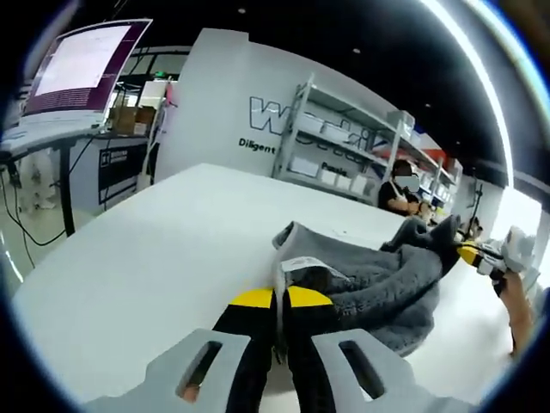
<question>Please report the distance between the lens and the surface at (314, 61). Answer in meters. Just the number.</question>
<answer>2.09</answer>
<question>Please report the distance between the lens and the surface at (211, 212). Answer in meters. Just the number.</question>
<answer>0.32</answer>
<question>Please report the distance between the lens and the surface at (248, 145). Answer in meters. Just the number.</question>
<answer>2.38</answer>
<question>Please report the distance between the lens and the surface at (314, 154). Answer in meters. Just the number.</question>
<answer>2.60</answer>
